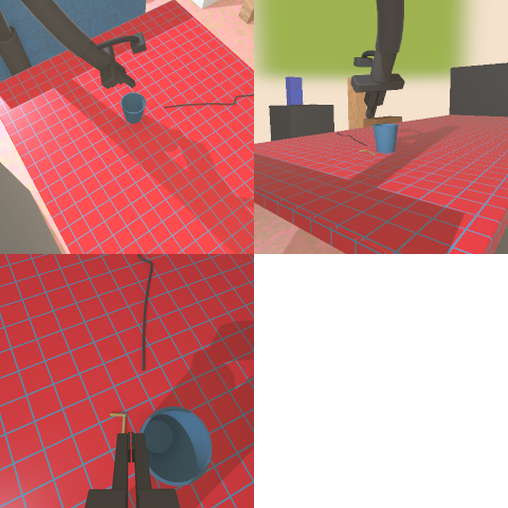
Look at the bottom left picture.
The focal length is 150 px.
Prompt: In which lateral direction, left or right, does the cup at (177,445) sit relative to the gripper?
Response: Confirmed: right.

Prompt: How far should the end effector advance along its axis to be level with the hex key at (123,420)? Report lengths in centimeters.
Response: Still 8.5 centimeters.

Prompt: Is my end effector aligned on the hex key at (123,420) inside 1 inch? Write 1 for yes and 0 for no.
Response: 0

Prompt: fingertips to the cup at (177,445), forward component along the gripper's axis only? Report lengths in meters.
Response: About 0.057 meters, forward only.

